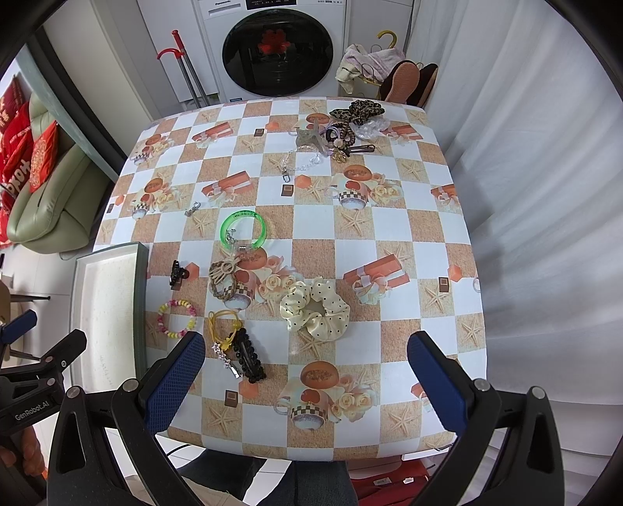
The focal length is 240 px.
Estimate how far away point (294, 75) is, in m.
0.847
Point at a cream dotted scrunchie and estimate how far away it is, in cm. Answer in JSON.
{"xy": [329, 327], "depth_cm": 31.5}
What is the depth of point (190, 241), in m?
0.383
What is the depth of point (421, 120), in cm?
46.9
